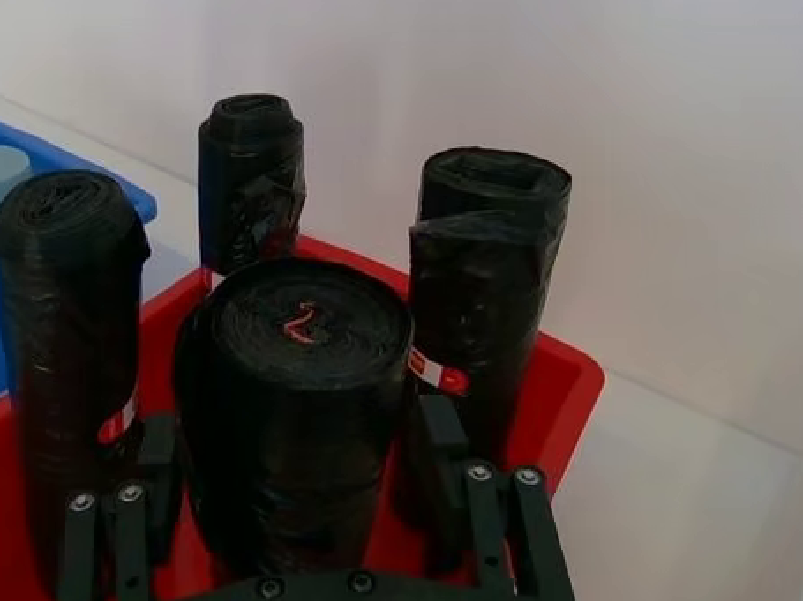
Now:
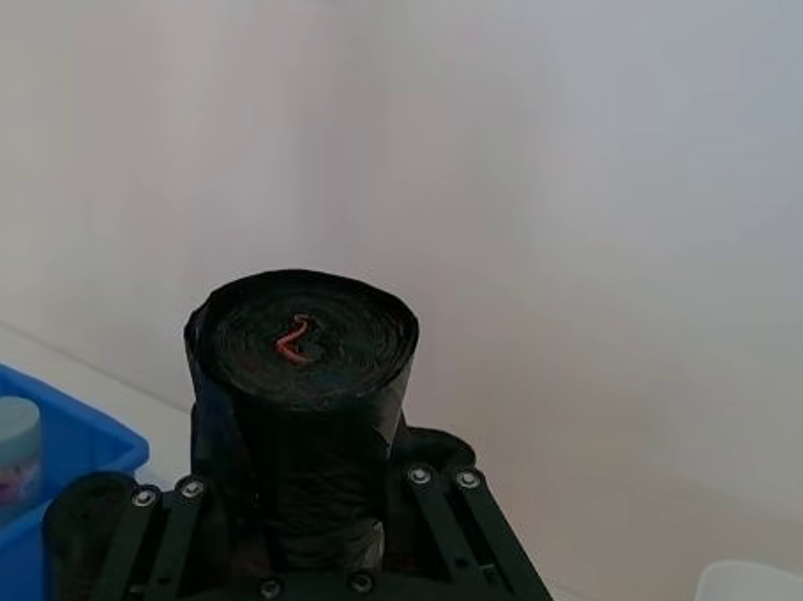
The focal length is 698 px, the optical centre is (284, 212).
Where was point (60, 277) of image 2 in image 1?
[63, 40]
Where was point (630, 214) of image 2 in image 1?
out of view
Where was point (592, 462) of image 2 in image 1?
[681, 233]
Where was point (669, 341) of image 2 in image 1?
out of view
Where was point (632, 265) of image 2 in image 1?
out of view
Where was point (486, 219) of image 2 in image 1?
out of view
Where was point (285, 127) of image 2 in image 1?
out of view
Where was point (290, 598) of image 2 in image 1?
on the gripper
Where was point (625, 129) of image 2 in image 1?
out of view
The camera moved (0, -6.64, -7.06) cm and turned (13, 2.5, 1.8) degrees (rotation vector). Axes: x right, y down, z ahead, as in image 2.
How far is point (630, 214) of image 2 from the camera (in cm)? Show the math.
Same point in image 1: out of view, so can't triangulate
Depth ≈ 36.6 cm
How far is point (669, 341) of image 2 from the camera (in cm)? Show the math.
Same point in image 1: out of view, so can't triangulate
Depth ≈ 36.8 cm
